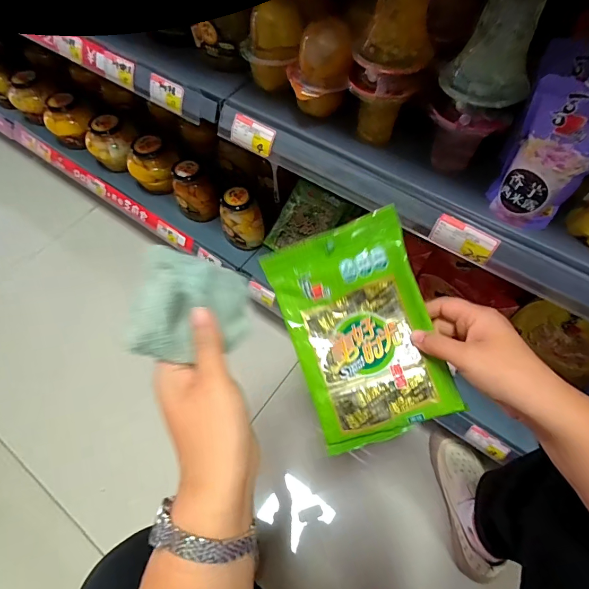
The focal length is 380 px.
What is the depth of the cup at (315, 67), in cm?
48.3
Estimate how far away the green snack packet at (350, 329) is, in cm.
37.7
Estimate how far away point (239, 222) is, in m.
0.814
